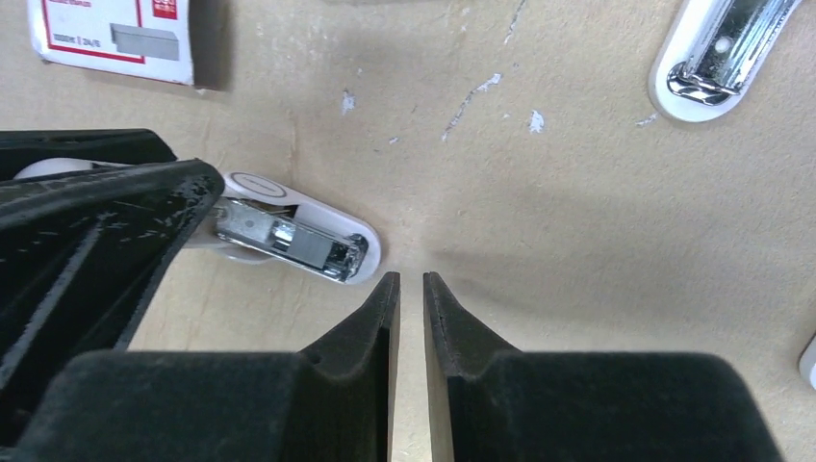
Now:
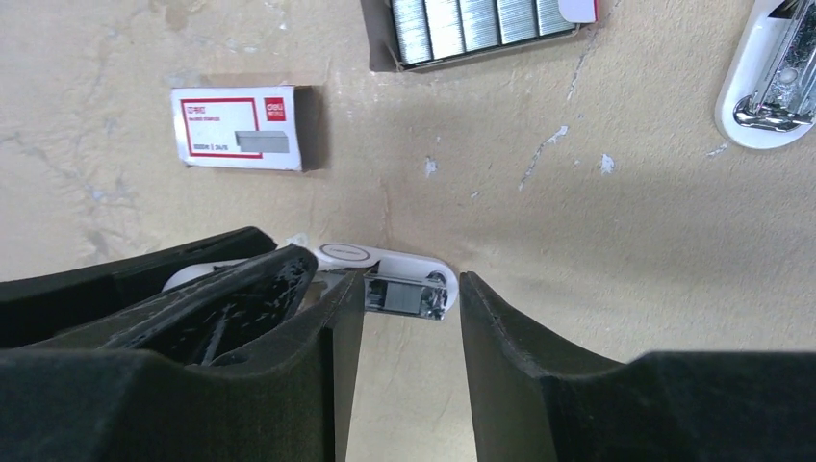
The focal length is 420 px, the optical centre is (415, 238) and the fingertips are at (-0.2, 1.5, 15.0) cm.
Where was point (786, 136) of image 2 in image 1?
[712, 110]
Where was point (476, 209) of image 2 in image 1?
[394, 157]
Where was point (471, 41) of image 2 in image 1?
out of view
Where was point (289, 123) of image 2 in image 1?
[181, 23]
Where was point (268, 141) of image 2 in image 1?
[154, 42]
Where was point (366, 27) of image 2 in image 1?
out of view
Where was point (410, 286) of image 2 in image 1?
[320, 238]
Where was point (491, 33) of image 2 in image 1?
out of view
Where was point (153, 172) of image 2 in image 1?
[3, 69]
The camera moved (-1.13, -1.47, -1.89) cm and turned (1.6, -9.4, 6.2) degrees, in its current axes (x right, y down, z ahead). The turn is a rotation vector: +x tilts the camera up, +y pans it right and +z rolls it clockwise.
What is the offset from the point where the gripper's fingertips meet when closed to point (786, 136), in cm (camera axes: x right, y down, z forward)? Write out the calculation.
Match in image 1: (712, 110)
Lens distortion: small
Corrected for the turn = (712, 110) rotated by (-1.6, 9.4, -6.2) degrees = (808, 66)
Shift in y = 66 - 136 = -70 px
Pixels from centre = 66 - 238 = -172 px
Depth = (focal length * move down - pixels from centre * move ahead) / shift = (420 * (-1.47) - (-172) * (-1.89)) / (-70) = (-617.4 - 325.08) / (-70) = -942.48 / (-70) = 13.5 cm
Right of the camera ≈ 12.1 cm
Down from the camera ≈ -3.3 cm
Offset = (right, down, depth) - fingertips = (12.1, -3.3, 13.5) - (-0.2, 1.5, 15.0) = (12.3, -4.8, -1.5) cm
If I closed now, would that point be between the fingertips? no
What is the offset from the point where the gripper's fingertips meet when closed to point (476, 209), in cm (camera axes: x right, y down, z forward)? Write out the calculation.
Match in image 1: (394, 157)
Lens distortion: small
Corrected for the turn = (394, 157) rotated by (-1.6, 9.4, -6.2) degrees = (455, 168)
Shift in y = 168 - 209 = -41 px
Pixels from centre = 168 - 238 = -70 px
Depth = (focal length * move down - pixels from centre * move ahead) / shift = (420 * (-1.47) - (-70) * (-1.89)) / (-41) = (-617.4 - 132.3) / (-41) = -749.7 / (-41) = 18.3 cm
Right of the camera = (x - centre x) * depth / focal length = (476 - 415) * 18.3 / 420 = 2.7 cm
Down from the camera = (y - centre y) * depth / focal length = (209 - 238) * 18.3 / 420 = -1.3 cm
Offset = (right, down, depth) - fingertips = (2.7, -1.3, 18.3) - (-0.2, 1.5, 15.0) = (2.9, -2.8, 3.3) cm
If I closed now, would that point be between the fingertips? no
